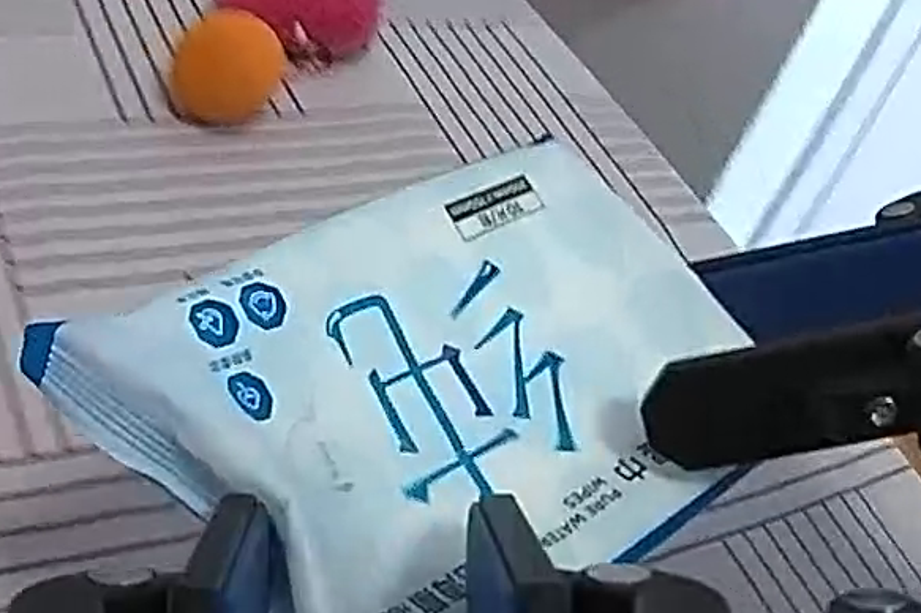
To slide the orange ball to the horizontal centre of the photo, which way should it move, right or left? right
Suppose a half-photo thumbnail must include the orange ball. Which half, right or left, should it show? left
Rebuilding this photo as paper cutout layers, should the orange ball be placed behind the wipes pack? yes
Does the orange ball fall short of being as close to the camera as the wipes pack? yes
